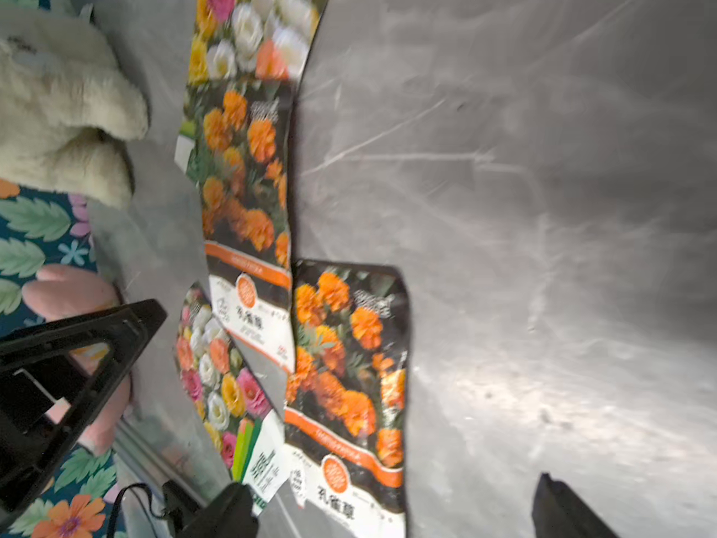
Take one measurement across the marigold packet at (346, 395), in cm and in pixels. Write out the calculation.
Actual size ≈ 17.2 cm
Edge pixels: (345, 527), (348, 264)
Apparent size = sqrt((348 - 345)^2 + (527 - 264)^2) = 263 px
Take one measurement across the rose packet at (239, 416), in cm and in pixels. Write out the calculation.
Actual size ≈ 17.2 cm
Edge pixels: (181, 314), (279, 486)
Apparent size = sqrt((279 - 181)^2 + (486 - 314)^2) = 198 px
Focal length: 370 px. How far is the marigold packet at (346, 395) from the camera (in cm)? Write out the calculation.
Depth = focal length * actual size / apparent size = 370 * 17.2 / 263 = 24.2 cm
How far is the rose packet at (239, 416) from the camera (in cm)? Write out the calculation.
Depth = focal length * actual size / apparent size = 370 * 17.2 / 198 = 32.1 cm
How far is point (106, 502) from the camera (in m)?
0.609
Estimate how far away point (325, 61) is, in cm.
19.6
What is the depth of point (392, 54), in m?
0.173
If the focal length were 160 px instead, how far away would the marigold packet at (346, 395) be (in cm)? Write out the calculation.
Depth = focal length * actual size / apparent size = 160 * 17.2 / 263 = 10.5 cm
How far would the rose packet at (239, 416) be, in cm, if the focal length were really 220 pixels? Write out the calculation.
Depth = focal length * actual size / apparent size = 220 * 17.2 / 198 = 19.1 cm
